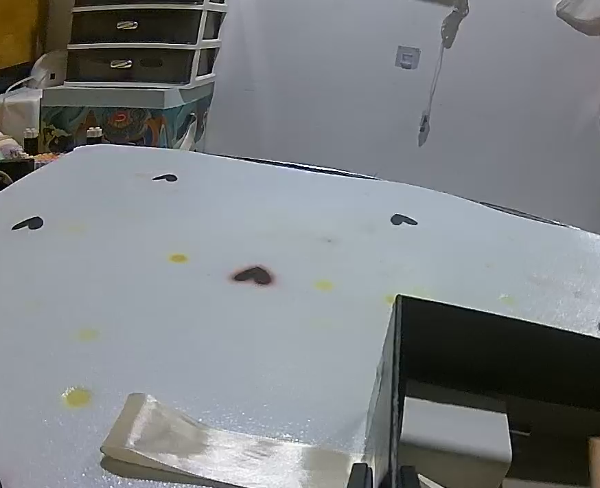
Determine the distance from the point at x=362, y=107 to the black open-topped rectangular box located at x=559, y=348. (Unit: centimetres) 112.6 cm
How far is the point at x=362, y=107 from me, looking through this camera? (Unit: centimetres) 127.1 cm
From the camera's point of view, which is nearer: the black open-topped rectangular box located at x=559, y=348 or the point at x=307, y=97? The black open-topped rectangular box located at x=559, y=348
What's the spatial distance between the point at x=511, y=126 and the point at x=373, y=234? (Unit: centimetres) 93.5 cm
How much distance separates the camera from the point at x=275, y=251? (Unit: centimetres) 40.6 cm
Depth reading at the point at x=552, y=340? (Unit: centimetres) 21.6 cm
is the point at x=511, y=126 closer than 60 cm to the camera No
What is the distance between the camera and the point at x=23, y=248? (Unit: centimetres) 37.2 cm
